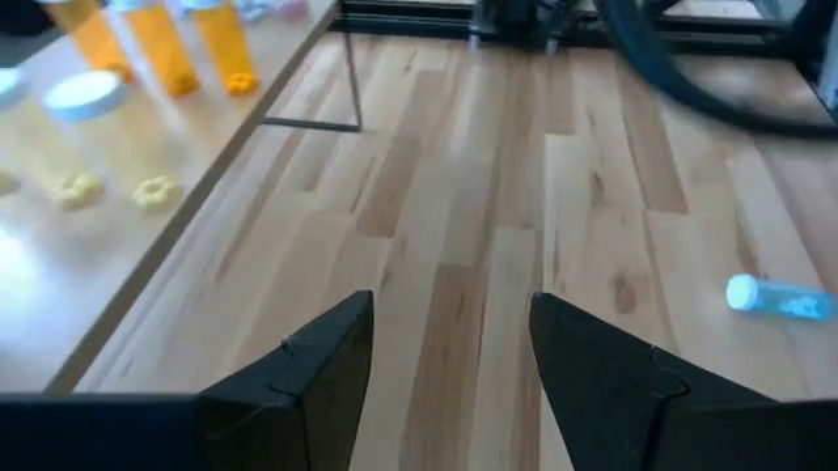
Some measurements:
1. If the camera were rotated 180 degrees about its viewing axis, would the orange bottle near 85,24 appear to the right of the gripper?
yes
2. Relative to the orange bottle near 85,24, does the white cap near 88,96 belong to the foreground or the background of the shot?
the foreground
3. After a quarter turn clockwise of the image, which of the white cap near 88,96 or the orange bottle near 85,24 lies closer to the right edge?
the orange bottle
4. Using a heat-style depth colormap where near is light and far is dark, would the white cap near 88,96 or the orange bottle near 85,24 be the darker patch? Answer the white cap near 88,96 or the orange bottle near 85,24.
the orange bottle
